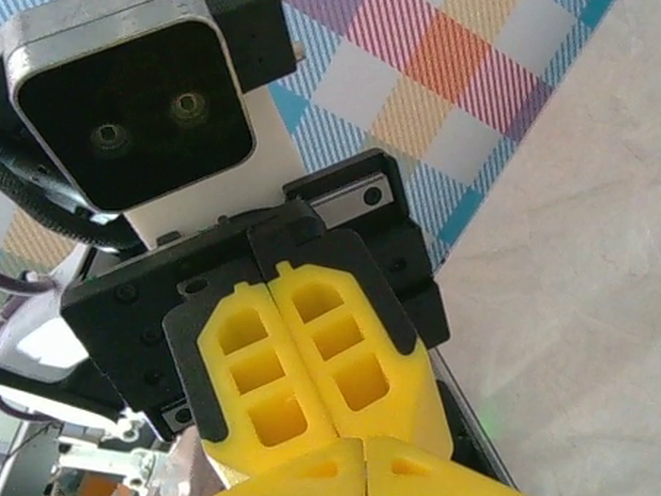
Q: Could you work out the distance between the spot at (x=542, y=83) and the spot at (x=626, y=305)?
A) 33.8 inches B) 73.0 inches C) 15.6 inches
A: C)
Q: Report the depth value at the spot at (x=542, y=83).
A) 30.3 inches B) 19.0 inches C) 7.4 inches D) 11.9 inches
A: A)
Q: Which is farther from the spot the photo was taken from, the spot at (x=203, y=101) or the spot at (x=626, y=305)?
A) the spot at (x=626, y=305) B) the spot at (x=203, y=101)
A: A)
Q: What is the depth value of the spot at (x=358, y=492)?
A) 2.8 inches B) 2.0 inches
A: A)
